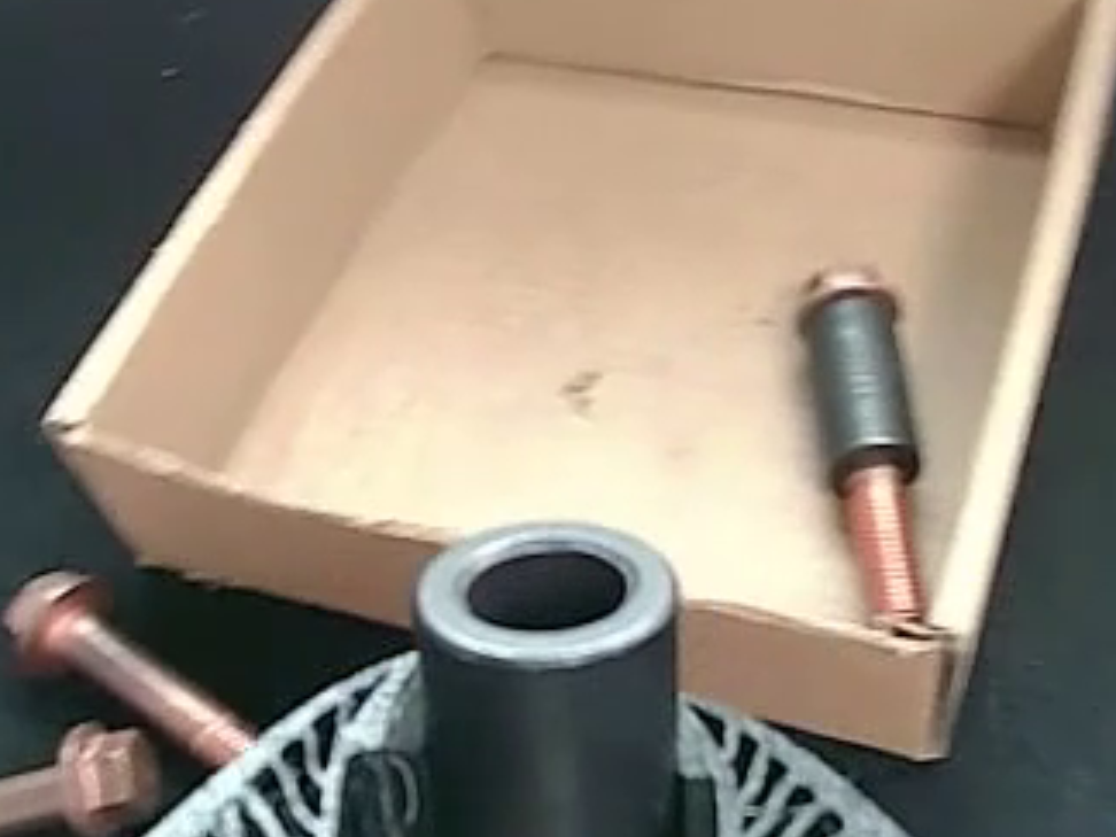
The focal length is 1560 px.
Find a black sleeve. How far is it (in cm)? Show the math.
Location: (542, 828)
Opposite edges: (421, 781), (683, 781)
Apparent span = 683 − 421 = 262 px
Real span ≈ 2.0 cm
Depth = focal length × real span ÷ apparent span = 1560 × 2.0 ÷ 262 = 11.9 cm
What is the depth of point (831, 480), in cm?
28.0
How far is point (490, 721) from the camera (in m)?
0.111
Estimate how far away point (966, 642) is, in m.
0.226
